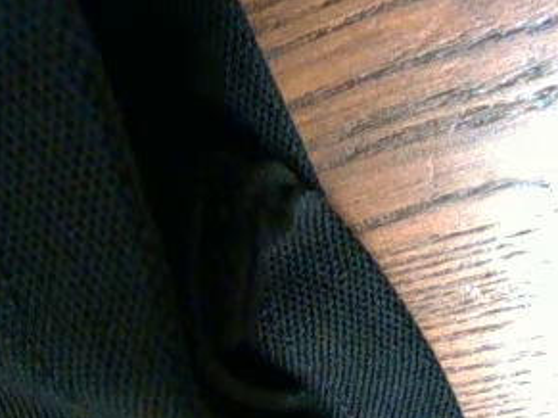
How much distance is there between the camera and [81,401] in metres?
0.087

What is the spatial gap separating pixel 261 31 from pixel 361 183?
0.073ft

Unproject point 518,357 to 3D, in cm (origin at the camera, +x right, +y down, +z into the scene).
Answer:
(3.5, 2.2, 9.1)

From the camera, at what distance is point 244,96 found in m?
0.073

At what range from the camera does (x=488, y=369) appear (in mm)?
93

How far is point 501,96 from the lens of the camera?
7.3 cm

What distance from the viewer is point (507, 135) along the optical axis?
7.5 cm

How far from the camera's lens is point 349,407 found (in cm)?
9.2

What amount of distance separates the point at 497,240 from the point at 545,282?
0.033ft

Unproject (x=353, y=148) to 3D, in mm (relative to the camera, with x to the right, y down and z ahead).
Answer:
(9, -7, 76)

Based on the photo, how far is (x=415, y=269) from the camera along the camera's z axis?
0.278 ft

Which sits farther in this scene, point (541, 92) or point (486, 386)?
point (486, 386)

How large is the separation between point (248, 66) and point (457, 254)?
0.037m

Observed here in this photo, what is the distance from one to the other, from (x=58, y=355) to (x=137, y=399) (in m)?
0.013

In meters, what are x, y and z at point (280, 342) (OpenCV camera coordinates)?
(0.000, 0.018, 0.085)

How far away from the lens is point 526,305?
8.7 centimetres

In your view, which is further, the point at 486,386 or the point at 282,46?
the point at 486,386

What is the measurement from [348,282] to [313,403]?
0.065ft

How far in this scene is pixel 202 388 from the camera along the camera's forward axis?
8.6cm
